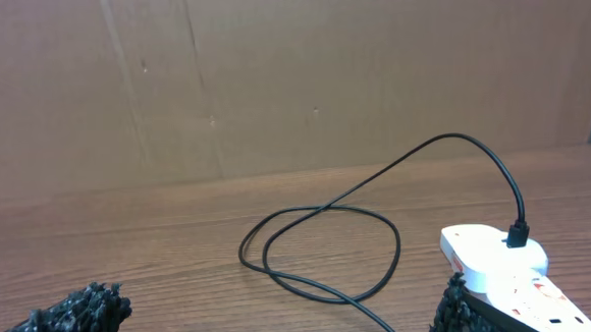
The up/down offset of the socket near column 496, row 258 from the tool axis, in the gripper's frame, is 4.1 in down.
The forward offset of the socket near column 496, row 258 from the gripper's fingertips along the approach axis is 6.2 in.
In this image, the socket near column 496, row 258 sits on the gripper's right.
